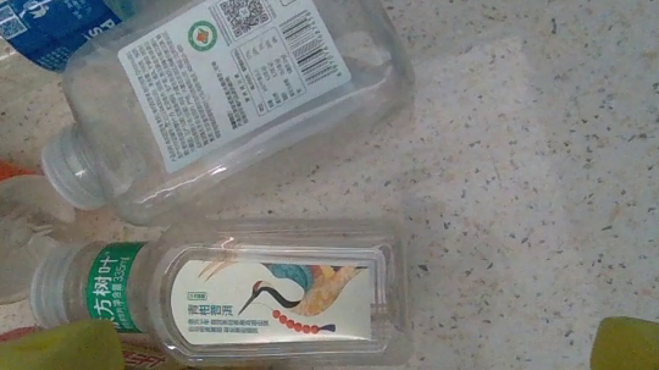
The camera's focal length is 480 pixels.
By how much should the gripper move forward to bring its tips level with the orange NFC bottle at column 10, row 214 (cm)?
9.8 cm or so.
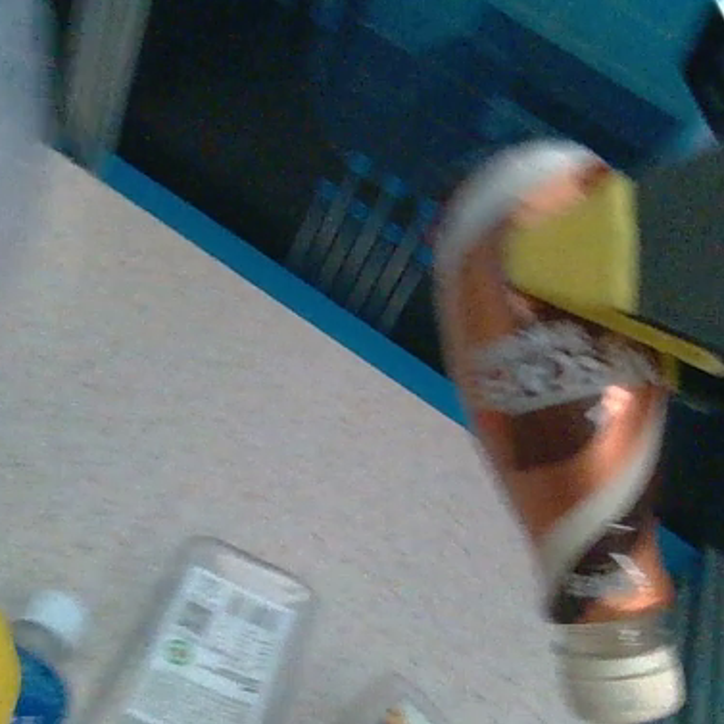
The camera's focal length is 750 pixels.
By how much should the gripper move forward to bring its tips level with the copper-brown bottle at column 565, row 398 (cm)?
11.4 cm or so.
